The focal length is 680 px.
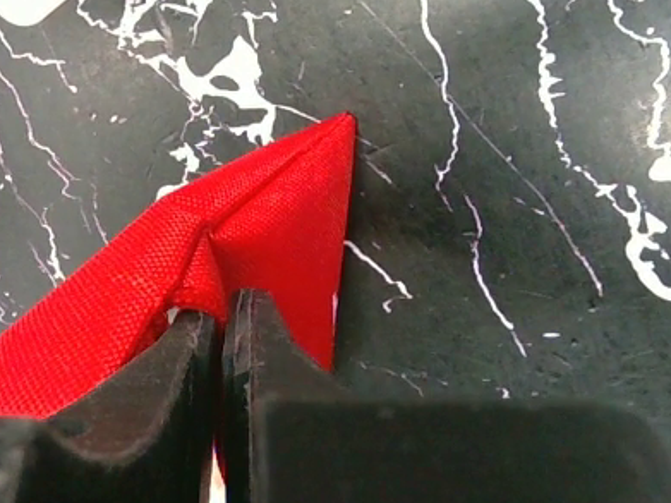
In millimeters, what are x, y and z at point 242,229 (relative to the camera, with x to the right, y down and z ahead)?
(-21, -5, 152)

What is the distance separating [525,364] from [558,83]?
86 mm

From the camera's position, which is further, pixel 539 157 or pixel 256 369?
pixel 539 157

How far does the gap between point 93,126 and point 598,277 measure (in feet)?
0.546

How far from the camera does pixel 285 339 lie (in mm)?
111

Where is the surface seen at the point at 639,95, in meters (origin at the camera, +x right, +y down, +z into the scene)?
(0.078, -0.040, 0.181)

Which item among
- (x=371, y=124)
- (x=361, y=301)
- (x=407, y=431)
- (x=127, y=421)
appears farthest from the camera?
(x=361, y=301)

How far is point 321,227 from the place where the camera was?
186mm

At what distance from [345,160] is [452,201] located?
3.4 centimetres

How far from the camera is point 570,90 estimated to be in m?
0.184

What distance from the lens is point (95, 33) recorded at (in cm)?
21.0

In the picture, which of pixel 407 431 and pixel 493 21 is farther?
pixel 493 21

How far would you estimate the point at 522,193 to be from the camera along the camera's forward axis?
198 mm

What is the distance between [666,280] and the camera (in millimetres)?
197

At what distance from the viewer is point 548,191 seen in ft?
0.642

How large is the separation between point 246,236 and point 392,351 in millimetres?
92

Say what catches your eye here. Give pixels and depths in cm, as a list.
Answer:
- red pouch (266, 218): 15.9 cm

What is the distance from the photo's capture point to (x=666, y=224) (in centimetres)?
19.2
